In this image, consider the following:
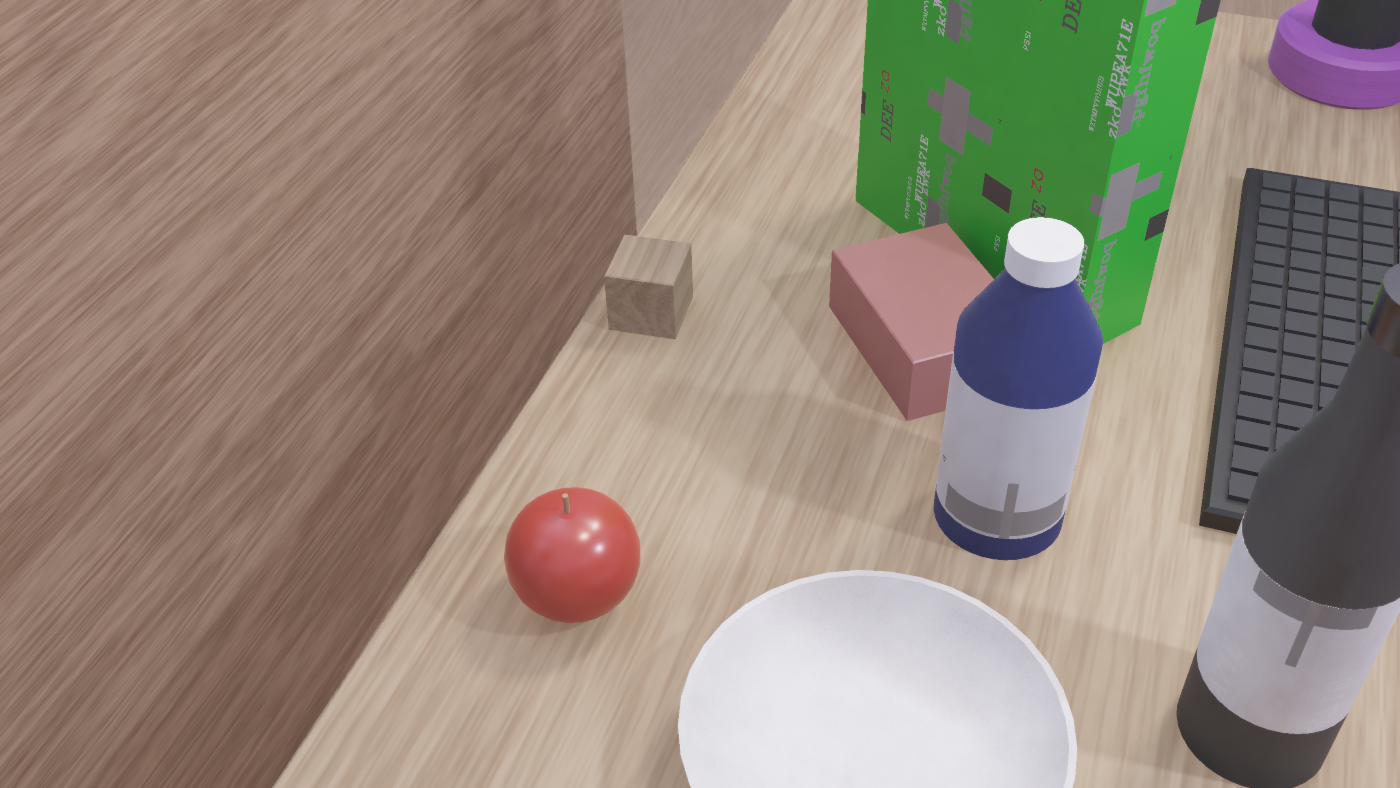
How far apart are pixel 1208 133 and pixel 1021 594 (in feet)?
1.389

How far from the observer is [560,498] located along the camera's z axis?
611 mm

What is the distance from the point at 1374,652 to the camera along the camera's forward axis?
50.7 centimetres

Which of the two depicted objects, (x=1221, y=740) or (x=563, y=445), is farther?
(x=563, y=445)

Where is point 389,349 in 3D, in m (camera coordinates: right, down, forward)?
(-0.213, -0.031, 0.960)

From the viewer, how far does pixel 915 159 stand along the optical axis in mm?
795

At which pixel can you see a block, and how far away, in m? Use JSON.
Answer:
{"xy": [649, 286], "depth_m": 0.751}

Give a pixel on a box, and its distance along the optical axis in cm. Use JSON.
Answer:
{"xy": [907, 309], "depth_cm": 72.2}

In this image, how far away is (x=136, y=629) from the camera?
760 mm

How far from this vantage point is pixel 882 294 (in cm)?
73.2

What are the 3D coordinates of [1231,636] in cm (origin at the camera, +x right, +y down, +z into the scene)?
(19.9, 9.1, 52.3)

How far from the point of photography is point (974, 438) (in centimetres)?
60.9

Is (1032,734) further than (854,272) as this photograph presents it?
No

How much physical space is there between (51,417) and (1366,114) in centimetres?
81.7

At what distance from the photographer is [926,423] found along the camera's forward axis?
719mm

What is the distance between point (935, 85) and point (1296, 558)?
0.362m

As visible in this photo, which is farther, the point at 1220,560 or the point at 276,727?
the point at 276,727

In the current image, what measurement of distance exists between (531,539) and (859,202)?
36.1cm

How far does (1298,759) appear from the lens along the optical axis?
0.544 metres
